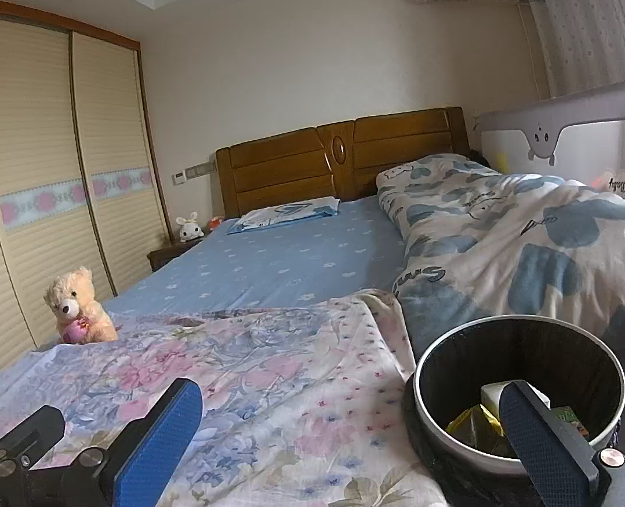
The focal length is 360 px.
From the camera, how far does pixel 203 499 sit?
0.23 m

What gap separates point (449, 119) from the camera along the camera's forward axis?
87.10 inches

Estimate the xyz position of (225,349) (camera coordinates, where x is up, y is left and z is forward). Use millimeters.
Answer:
(-139, 130, 502)

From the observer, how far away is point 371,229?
1.48 meters

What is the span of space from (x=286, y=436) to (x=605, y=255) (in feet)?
1.57

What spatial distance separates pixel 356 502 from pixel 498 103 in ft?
8.72

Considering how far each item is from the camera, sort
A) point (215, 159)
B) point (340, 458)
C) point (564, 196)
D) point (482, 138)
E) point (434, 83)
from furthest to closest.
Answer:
point (215, 159) → point (434, 83) → point (482, 138) → point (564, 196) → point (340, 458)

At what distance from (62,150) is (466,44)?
276.8 centimetres

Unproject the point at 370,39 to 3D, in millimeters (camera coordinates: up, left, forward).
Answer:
(1546, -372, 2209)

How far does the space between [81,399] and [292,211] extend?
6.155 ft

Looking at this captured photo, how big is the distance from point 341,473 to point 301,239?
1.38 meters

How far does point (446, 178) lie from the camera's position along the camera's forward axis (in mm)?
1767

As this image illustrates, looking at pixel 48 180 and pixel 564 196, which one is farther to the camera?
pixel 48 180

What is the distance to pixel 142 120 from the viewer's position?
2548 millimetres

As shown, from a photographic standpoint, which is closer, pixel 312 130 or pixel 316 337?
pixel 316 337

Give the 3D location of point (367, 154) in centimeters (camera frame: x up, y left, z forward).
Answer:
(68.0, -36.3, 235.2)

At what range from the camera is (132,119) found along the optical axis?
2.41m

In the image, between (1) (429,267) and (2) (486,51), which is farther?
(2) (486,51)

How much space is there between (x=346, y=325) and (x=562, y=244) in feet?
1.17

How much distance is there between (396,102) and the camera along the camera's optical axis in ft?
7.52

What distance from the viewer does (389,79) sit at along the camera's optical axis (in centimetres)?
225.9

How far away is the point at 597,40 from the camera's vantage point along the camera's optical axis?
1234mm

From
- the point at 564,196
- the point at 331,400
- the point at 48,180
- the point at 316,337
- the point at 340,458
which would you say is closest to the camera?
the point at 340,458
